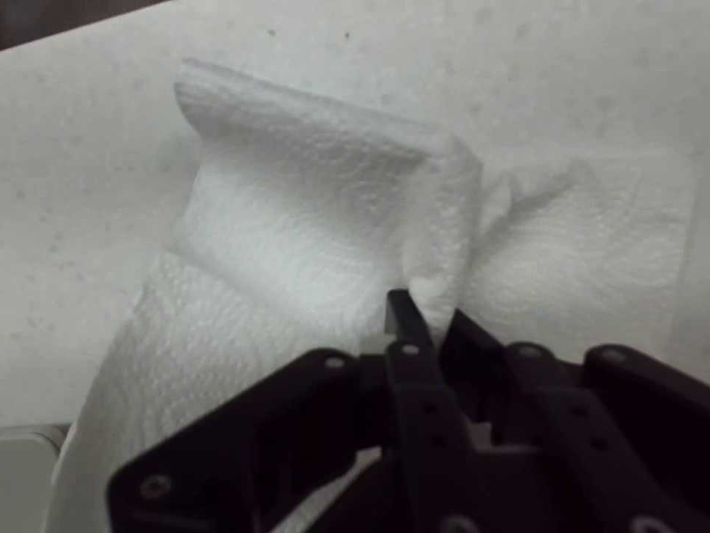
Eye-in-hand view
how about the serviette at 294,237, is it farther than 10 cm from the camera Yes.
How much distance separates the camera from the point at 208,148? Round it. Approx. 17 cm.
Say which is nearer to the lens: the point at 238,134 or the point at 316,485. The point at 316,485.
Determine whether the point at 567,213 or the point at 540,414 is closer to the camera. The point at 540,414.
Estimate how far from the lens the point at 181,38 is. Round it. Approx. 18 cm.
